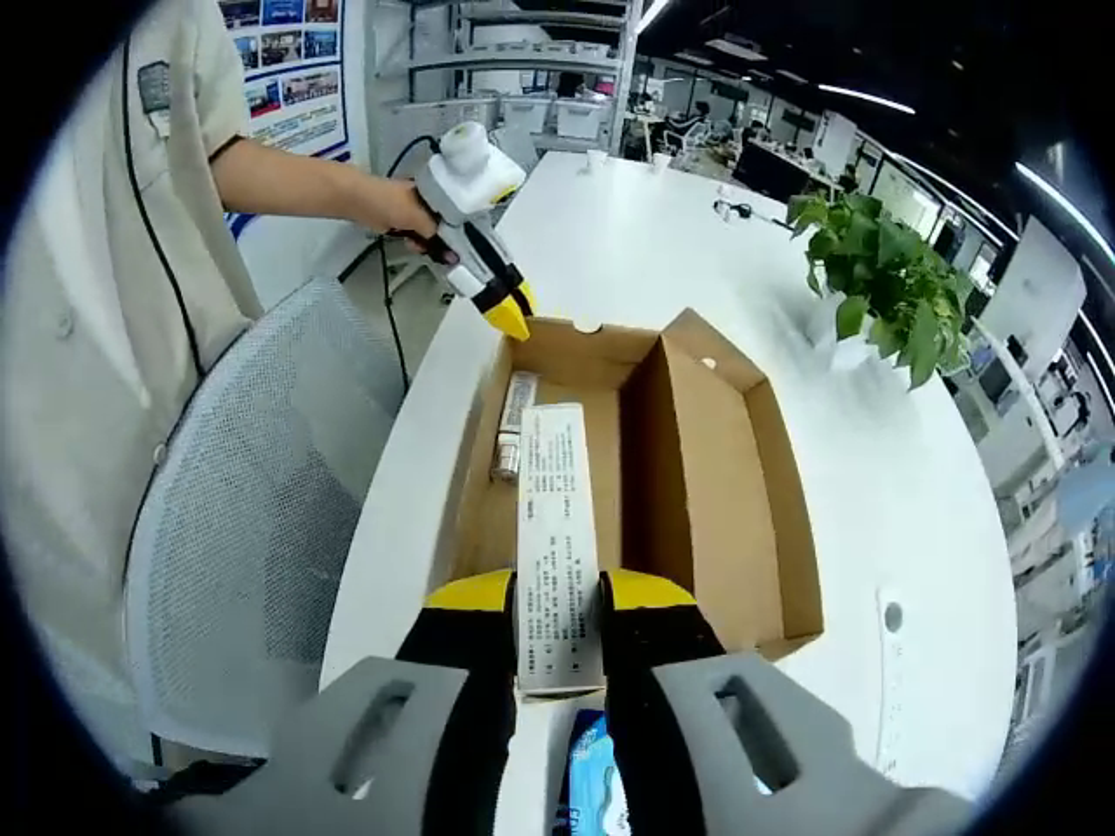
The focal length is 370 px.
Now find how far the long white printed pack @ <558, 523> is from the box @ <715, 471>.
approximately 209 millimeters
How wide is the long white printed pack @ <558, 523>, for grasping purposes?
approximately 26 millimeters
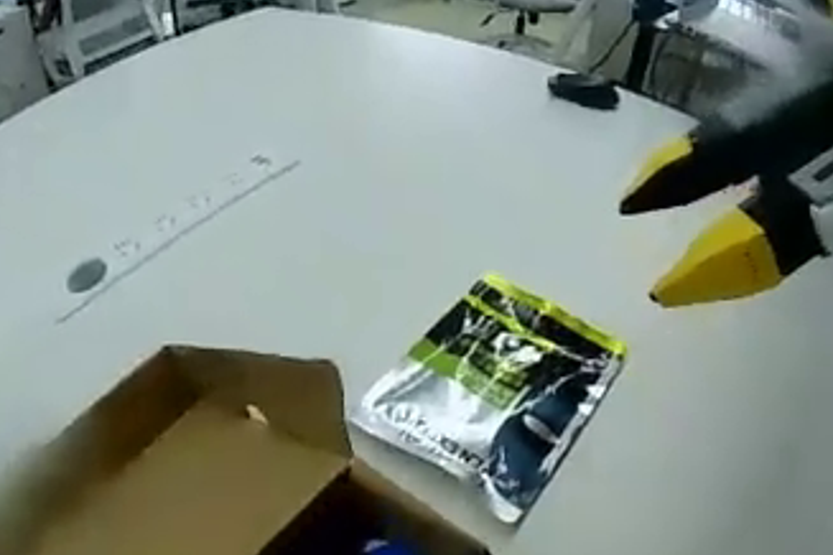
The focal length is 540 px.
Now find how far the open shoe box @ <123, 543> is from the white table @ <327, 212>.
approximately 322 millimeters
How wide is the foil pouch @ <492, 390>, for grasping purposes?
approximately 120 millimeters
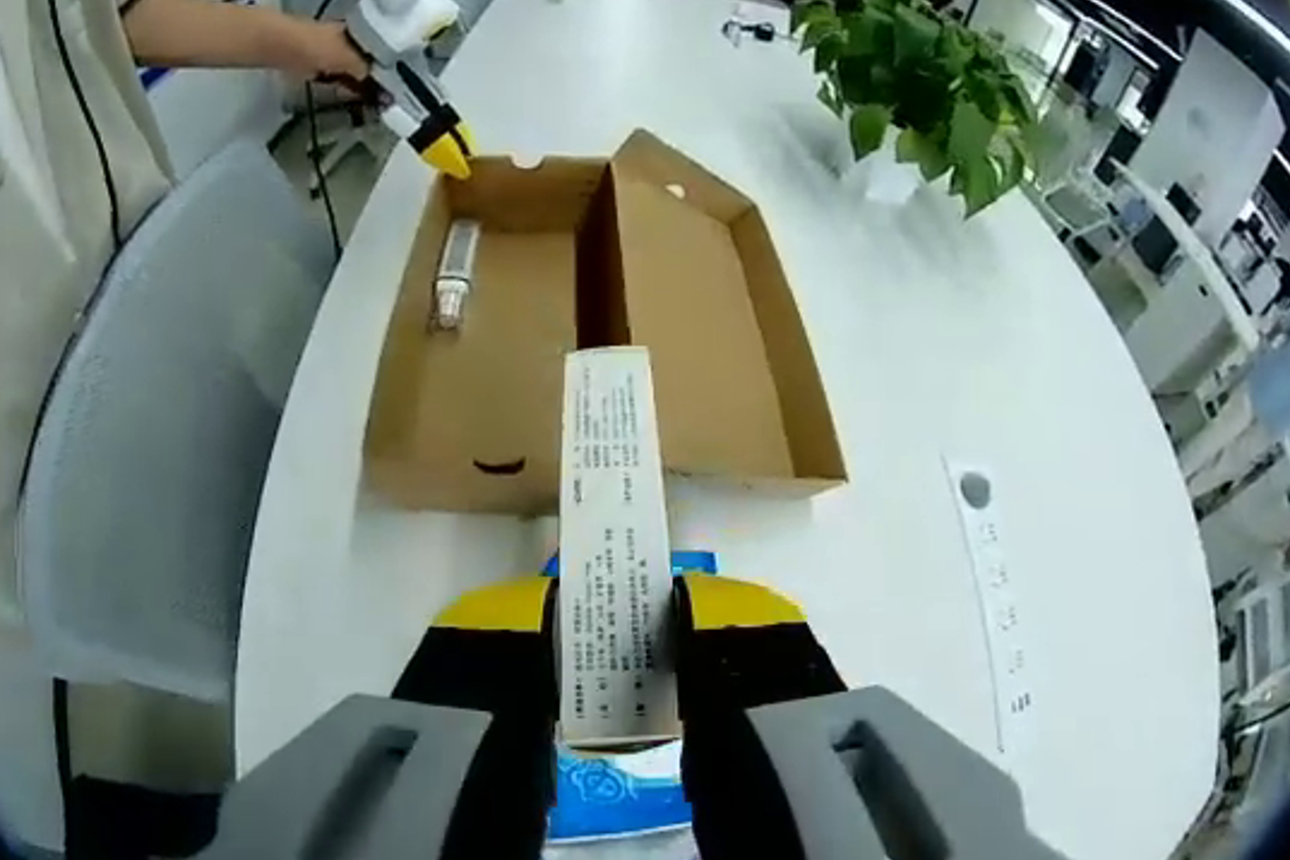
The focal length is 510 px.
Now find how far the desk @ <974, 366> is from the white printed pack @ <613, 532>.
approximately 521 millimeters
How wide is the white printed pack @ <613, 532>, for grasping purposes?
approximately 27 millimeters
